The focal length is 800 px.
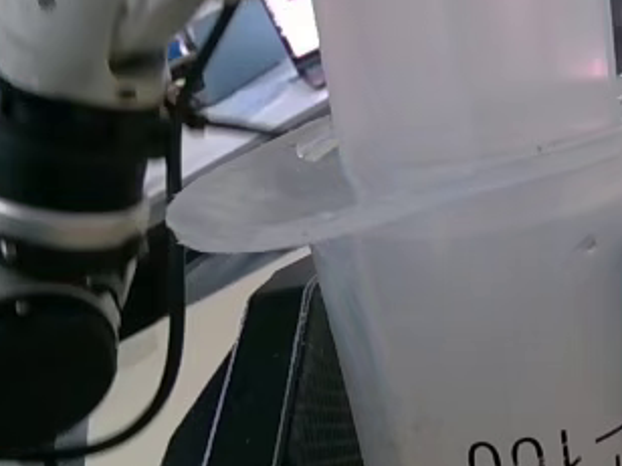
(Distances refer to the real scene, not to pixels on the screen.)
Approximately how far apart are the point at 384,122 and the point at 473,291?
17 millimetres

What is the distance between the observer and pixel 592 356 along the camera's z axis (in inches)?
2.81

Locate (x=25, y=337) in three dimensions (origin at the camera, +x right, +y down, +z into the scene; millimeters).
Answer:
(-95, 35, 282)

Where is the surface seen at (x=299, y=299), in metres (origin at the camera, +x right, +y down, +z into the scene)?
(-0.001, 0.007, 0.082)

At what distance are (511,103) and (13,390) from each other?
260mm

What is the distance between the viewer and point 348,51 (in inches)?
2.81

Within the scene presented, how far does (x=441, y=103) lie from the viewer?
6.8 cm

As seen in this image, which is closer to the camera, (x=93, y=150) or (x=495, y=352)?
(x=495, y=352)

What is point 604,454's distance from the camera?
0.242ft

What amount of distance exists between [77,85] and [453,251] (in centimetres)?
20.8

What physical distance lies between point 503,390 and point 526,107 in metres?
0.026

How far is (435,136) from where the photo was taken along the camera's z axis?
2.71 inches

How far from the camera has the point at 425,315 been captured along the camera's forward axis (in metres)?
0.072

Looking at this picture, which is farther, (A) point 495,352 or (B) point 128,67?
(B) point 128,67

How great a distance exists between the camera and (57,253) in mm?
280

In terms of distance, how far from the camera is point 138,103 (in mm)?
267

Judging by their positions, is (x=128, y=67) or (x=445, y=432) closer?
(x=445, y=432)

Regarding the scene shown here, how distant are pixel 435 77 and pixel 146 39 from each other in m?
0.201

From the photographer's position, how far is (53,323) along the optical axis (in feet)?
0.931

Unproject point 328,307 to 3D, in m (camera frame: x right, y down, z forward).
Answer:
(0.002, 0.007, 0.080)
